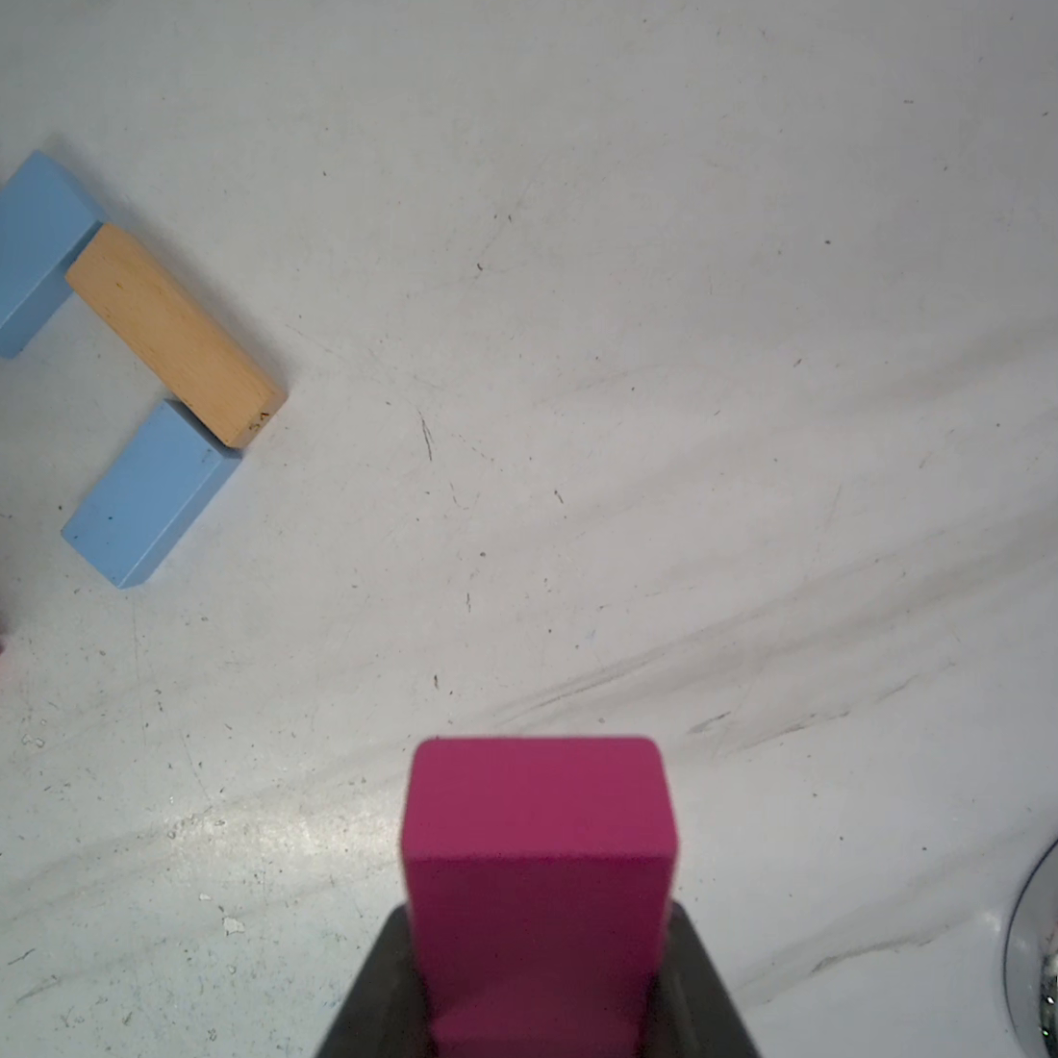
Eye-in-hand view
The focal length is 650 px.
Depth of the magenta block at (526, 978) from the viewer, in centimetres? Approximately 7.4 cm.
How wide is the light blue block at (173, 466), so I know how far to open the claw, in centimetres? It measures about 3.2 cm.
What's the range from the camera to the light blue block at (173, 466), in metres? That's 0.225 m.
